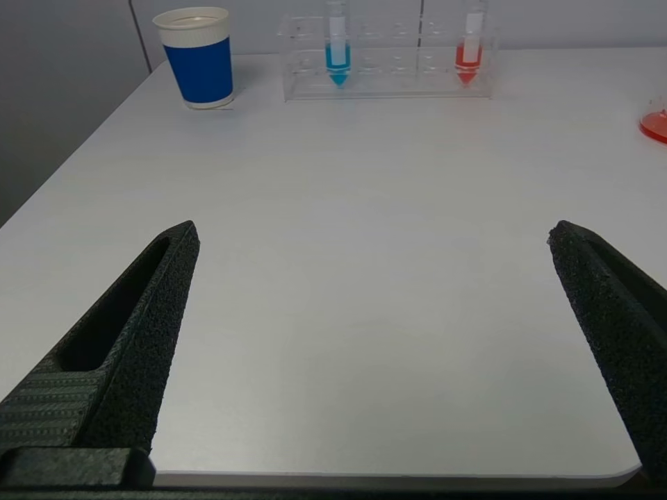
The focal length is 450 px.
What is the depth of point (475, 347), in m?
0.25
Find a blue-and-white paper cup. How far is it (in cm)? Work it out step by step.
Location: (194, 26)
Opposite edges: (168, 60), (231, 56)
Span in the image = √((231 − 168)² + (60 − 56)²) = 63 px
True span ≈ 6.7 cm
Depth = focal length × true span / span in the image = 450 × 6.7 / 63 = 47.9 cm
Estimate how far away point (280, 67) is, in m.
0.61
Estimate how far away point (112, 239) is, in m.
0.34
